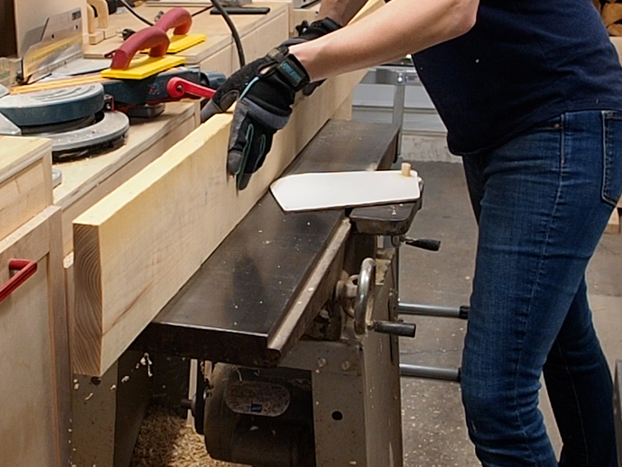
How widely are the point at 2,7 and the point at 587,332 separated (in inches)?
50.6

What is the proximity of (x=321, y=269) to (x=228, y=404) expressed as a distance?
40 cm

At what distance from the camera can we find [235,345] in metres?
1.31

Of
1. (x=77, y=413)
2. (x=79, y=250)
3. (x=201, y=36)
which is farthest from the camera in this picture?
(x=201, y=36)

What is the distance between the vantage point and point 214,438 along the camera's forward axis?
1.92 meters

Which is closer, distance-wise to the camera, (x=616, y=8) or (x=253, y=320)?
(x=253, y=320)

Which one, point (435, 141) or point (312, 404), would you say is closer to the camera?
point (312, 404)

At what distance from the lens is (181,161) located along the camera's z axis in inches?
55.9

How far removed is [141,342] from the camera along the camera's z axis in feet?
4.47

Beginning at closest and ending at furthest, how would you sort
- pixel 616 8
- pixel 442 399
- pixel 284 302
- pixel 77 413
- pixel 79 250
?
pixel 79 250, pixel 284 302, pixel 77 413, pixel 442 399, pixel 616 8

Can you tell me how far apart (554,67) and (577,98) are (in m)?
0.06

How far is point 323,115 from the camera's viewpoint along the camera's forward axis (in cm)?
226

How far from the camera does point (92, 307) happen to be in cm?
122

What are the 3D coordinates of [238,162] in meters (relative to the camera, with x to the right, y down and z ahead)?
(-0.11, -0.11, 1.60)

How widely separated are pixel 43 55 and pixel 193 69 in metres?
0.29

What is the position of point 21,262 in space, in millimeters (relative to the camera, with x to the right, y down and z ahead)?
(-361, 37, 1322)

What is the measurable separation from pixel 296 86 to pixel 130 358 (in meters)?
0.57

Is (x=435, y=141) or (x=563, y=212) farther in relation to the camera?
(x=435, y=141)

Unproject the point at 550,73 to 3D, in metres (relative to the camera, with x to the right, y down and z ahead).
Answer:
(0.37, -0.25, 1.75)

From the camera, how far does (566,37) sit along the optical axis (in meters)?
1.75

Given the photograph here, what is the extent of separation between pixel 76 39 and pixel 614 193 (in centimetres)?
104

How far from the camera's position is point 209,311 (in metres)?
1.38

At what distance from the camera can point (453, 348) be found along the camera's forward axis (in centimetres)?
319
